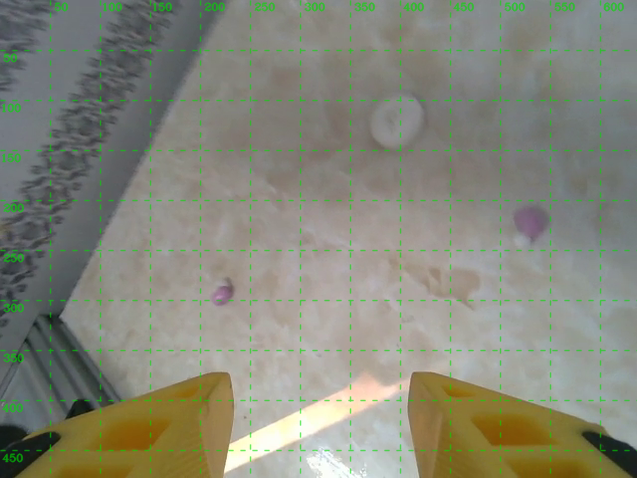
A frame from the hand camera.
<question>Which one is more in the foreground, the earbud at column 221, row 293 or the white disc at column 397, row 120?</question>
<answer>white disc</answer>
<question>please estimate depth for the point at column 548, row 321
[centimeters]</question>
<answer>26</answer>
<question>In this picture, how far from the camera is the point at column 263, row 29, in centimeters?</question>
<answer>54</answer>
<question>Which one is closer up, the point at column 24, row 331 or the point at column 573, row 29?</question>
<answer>point at column 573, row 29</answer>
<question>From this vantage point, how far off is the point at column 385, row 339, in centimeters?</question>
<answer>31</answer>
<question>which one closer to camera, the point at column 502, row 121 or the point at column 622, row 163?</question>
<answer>point at column 622, row 163</answer>
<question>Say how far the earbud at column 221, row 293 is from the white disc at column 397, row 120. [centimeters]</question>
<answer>24</answer>
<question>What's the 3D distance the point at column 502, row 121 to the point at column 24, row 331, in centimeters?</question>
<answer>73</answer>
